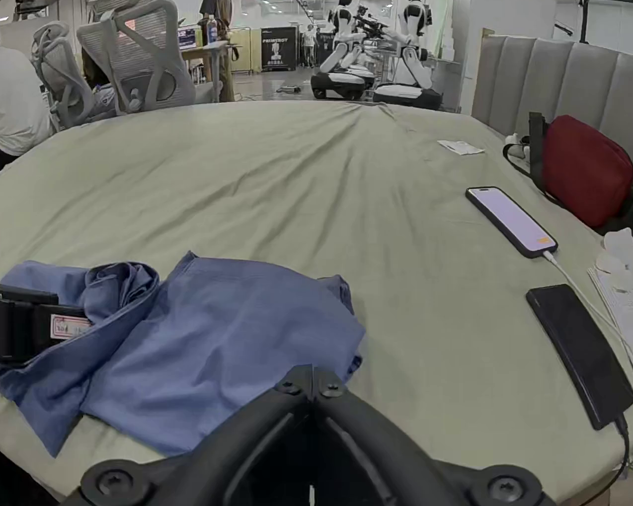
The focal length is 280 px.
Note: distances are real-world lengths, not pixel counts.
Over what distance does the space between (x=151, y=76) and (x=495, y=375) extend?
4.646 ft

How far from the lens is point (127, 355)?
0.532 feet

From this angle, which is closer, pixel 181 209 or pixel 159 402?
pixel 159 402

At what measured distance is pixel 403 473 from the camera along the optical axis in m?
0.048

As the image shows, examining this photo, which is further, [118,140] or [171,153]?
[118,140]

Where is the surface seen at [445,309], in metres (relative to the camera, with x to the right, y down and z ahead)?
(0.118, 0.052, 0.238)

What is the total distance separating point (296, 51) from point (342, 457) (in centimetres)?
692.1

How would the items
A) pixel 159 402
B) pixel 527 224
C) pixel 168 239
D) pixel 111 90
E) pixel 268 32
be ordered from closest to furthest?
pixel 159 402 < pixel 168 239 < pixel 527 224 < pixel 111 90 < pixel 268 32

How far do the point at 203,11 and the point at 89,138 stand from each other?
6.898ft

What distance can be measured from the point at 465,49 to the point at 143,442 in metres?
3.409

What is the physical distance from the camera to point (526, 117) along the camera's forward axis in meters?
0.602

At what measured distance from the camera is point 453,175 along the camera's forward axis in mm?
463

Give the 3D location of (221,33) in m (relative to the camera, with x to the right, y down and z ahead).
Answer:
(-0.691, -1.586, 1.565)

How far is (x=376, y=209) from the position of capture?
0.362 metres

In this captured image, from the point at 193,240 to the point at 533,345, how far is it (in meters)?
0.368

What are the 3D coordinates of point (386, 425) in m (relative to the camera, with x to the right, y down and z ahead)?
(0.019, 0.046, 0.066)

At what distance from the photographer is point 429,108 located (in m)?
2.457

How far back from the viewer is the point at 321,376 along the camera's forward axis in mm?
92

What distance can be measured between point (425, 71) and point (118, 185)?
3.021m

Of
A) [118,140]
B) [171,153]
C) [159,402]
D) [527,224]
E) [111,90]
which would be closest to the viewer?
[159,402]

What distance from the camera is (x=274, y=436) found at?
0.064 metres

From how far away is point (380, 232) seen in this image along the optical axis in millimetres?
323

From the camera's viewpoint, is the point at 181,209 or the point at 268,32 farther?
the point at 268,32
